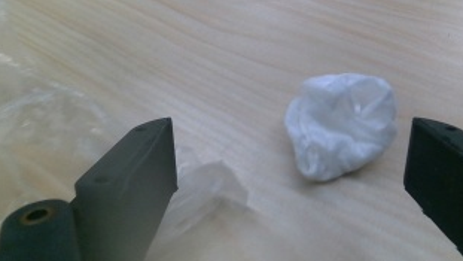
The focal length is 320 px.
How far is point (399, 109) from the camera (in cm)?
18.6
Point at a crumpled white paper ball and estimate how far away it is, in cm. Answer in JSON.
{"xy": [341, 126], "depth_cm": 15.9}
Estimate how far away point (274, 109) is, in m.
0.192
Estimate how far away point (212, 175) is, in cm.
17.4
